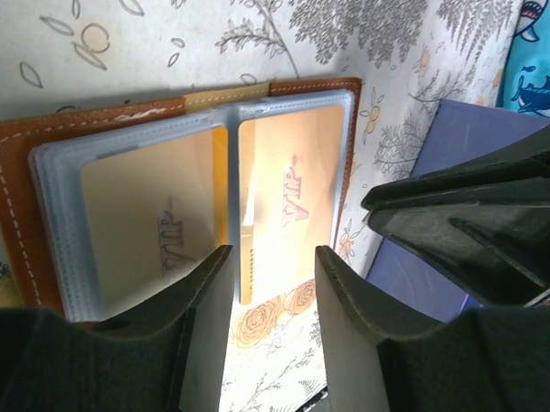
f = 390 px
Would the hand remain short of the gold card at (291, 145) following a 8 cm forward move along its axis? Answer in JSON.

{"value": false}

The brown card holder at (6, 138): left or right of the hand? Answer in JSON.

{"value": "left"}

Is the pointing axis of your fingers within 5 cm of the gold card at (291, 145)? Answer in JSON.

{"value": true}

